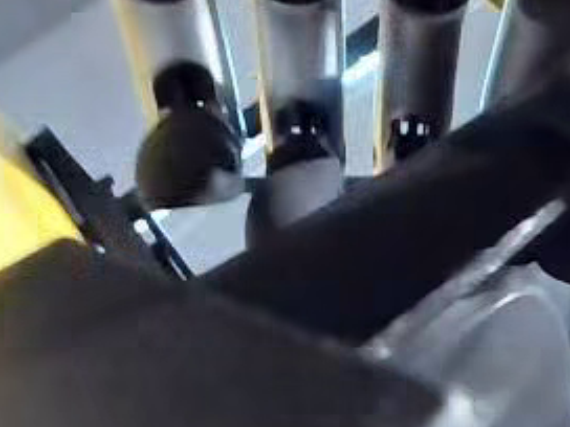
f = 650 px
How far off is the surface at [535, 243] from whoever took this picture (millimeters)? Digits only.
86
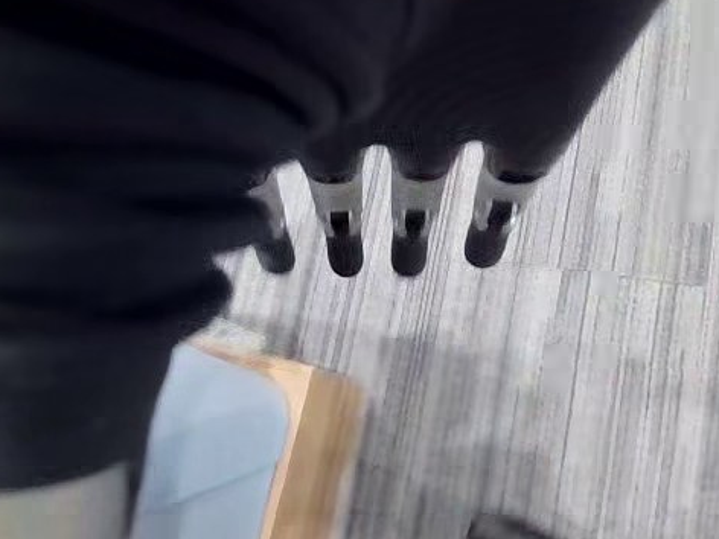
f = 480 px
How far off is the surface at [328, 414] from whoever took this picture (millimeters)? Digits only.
477
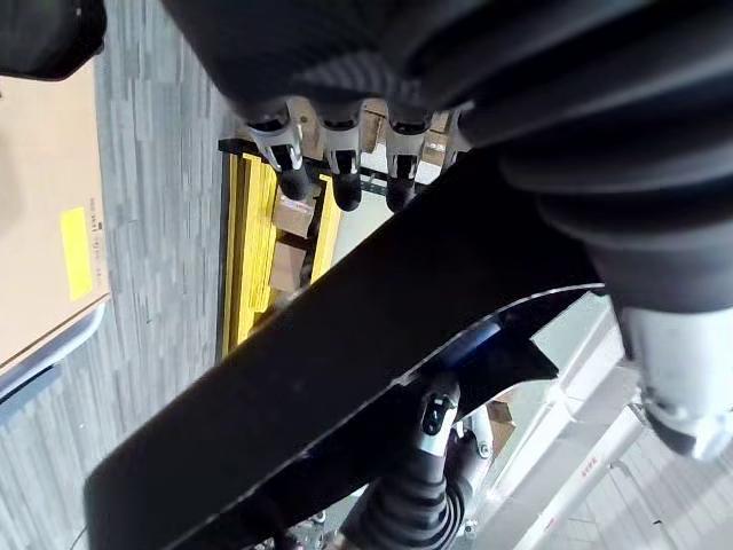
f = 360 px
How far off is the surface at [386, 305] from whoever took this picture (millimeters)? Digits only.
104
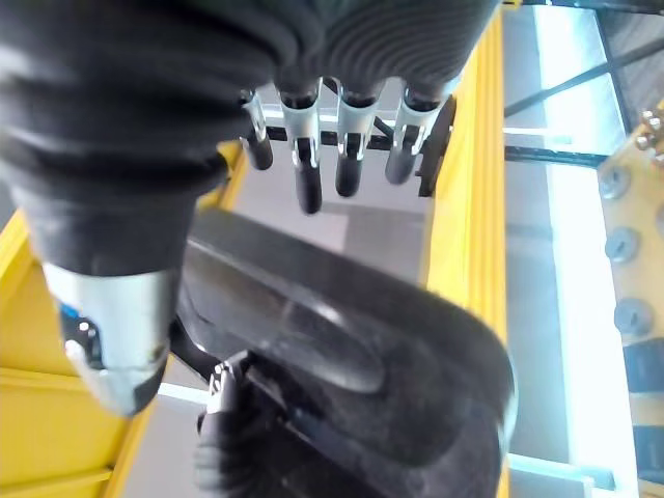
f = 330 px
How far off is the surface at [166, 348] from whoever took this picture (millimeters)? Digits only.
78
